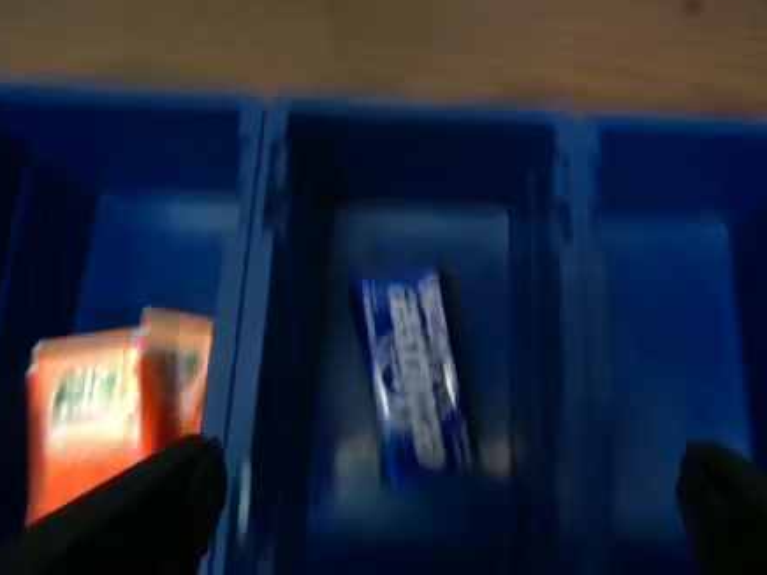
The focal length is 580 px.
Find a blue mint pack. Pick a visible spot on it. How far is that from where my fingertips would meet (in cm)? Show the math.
Where the fingertips would meet: at (459, 441), depth: about 9.9 cm
Blue mint pack: at (423, 428), depth: about 22.3 cm
Forward = object depth - fingertip depth = 22.3 - 9.9 = 12.4 cm
Right of the fingertips: about -1.4 cm
Down from the fingertips: about 3.3 cm
Straight-line distance = sqrt(forward^2 + right^2 + down^2) = sqrt(12.4^2 + (-1.4)^2 + 3.3^2) = 12.9 cm
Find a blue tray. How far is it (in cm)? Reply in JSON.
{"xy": [658, 248], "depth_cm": 26.3}
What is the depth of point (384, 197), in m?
0.25
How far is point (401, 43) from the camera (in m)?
0.29
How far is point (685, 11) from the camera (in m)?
0.31
